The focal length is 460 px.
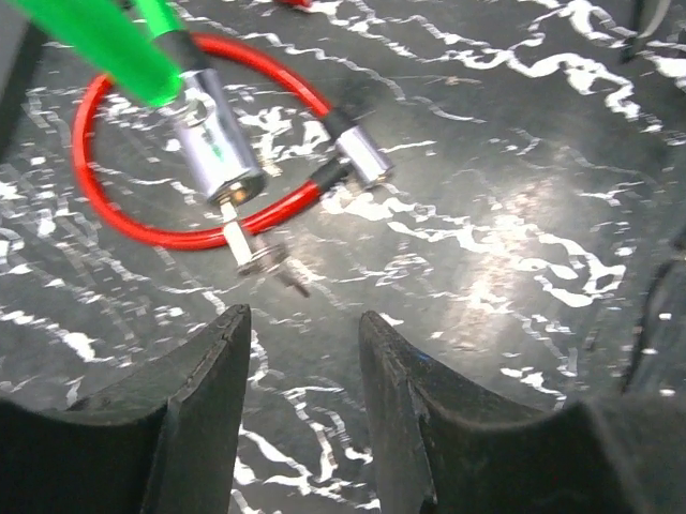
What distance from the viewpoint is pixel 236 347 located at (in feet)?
0.39

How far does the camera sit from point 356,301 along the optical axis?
1.131 feet

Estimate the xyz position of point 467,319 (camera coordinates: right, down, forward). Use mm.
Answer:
(89, 45, 340)

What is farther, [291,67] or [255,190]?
[291,67]

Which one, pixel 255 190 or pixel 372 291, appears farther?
pixel 372 291

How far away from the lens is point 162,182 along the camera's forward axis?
14.07 inches

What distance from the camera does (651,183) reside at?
33.9 centimetres

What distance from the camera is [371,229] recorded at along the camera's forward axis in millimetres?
347

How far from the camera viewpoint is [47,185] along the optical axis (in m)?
0.36

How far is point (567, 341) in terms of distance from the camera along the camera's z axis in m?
0.34

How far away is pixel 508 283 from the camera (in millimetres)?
340

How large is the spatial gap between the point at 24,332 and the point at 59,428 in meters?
0.40

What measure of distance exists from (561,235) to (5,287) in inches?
17.10

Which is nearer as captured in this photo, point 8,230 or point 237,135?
point 237,135

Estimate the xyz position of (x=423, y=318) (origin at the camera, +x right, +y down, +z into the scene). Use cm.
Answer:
(5.8, 4.5, 34.2)

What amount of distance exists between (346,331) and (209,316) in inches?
4.15

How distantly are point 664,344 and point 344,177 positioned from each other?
0.826ft
